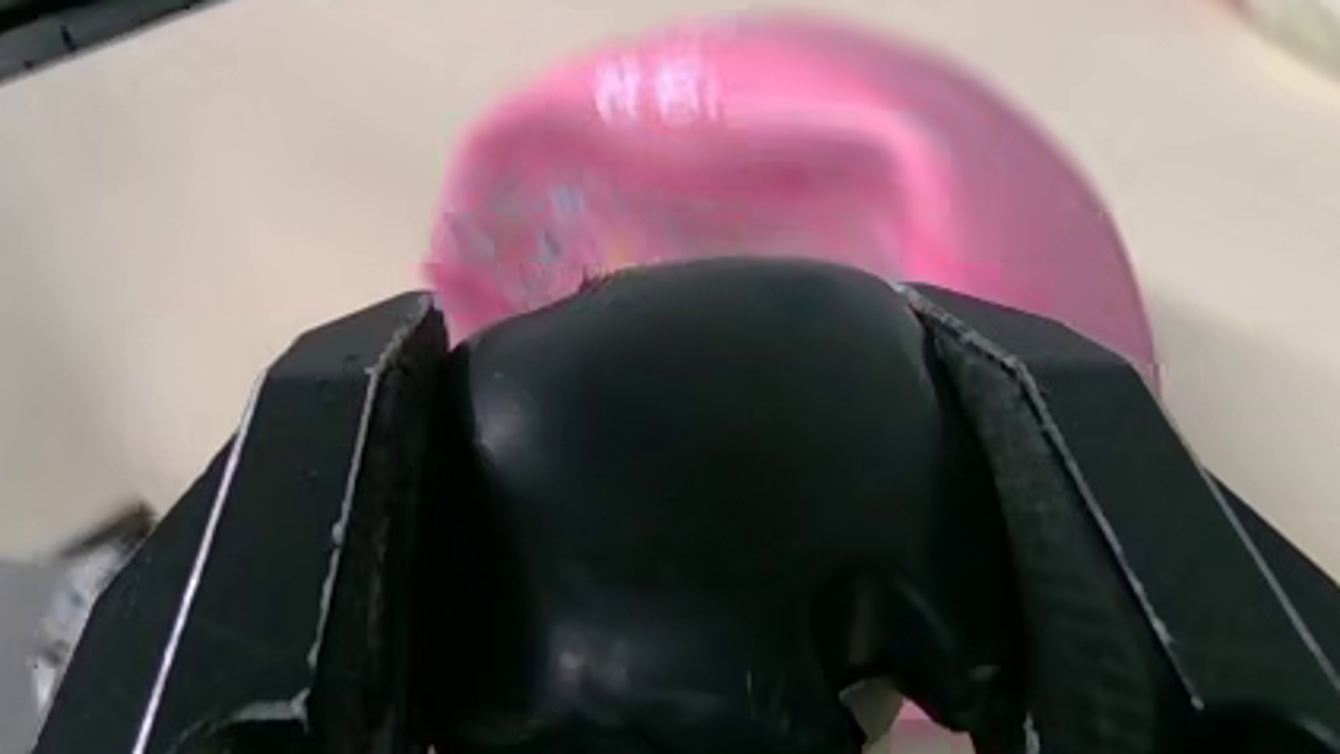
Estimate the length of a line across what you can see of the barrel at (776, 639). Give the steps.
Actual size ≈ 3.5 cm
Endpoints: (426, 639), (1008, 639)
Apparent size = 1008 - 426 = 582 px
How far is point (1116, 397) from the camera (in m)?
0.073
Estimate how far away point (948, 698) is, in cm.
7.2
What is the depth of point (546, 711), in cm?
6.9
